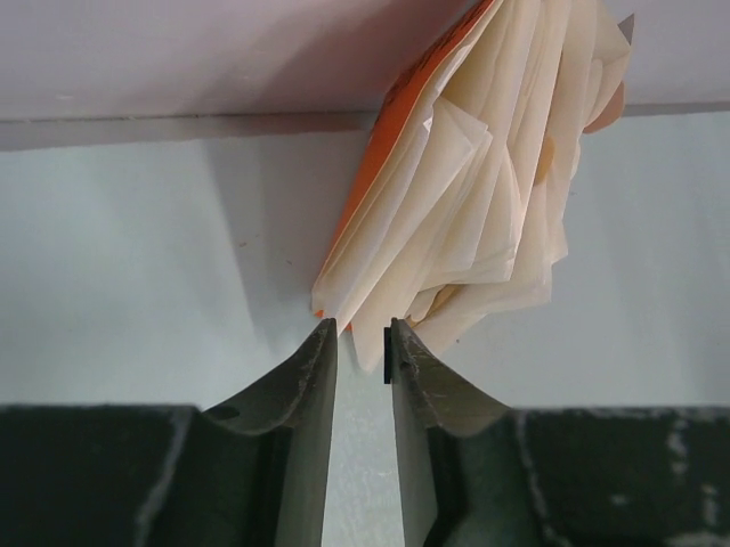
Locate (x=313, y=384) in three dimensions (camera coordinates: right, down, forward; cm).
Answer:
(-1.2, 2.3, 9.4)

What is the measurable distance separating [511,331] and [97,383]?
0.768 feet

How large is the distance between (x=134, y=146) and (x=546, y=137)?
0.181 meters

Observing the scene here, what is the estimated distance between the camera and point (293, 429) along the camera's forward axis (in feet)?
0.232

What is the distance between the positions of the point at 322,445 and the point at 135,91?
0.561 ft

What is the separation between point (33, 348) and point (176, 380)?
5.7 centimetres

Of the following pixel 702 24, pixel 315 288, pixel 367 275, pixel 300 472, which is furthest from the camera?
pixel 702 24

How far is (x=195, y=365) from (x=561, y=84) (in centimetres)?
19.2

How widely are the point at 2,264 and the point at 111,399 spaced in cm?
7.0

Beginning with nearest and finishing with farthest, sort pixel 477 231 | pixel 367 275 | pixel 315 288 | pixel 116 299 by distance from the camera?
pixel 477 231, pixel 367 275, pixel 116 299, pixel 315 288

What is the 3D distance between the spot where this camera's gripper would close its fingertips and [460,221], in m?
0.050

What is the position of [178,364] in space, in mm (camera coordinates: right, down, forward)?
(-87, 40, 203)

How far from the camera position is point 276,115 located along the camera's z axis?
244 mm

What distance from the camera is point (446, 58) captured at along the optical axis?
0.522ft

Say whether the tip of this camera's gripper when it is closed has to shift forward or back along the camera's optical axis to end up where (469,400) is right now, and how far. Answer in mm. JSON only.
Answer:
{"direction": "back", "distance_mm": 67}

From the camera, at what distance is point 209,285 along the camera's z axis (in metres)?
0.213

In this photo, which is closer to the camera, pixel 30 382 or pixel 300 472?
pixel 300 472

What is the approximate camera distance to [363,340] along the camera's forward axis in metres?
0.212

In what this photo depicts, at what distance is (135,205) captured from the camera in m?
0.204

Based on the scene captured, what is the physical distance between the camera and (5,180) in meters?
0.183

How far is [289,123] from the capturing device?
0.246 metres

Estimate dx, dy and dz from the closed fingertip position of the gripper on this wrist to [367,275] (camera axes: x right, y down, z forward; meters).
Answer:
(0.001, -0.018, 0.022)

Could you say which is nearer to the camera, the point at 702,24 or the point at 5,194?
the point at 5,194

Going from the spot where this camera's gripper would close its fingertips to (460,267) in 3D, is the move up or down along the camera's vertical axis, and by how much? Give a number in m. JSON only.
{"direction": "up", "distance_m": 0.021}

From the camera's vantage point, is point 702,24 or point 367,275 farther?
point 702,24

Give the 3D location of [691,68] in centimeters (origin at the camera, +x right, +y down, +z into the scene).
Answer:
(24.7, -15.9, 33.7)

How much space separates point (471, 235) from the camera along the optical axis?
5.95 inches
